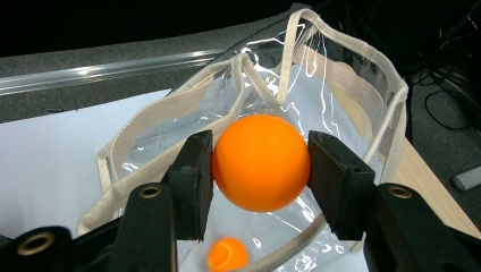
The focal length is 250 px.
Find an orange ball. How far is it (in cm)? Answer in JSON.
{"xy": [227, 257], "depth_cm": 23.1}
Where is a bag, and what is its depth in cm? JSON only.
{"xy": [315, 70], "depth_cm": 30.1}
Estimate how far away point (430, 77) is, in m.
1.48
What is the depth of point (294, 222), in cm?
29.4
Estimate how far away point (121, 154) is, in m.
0.16
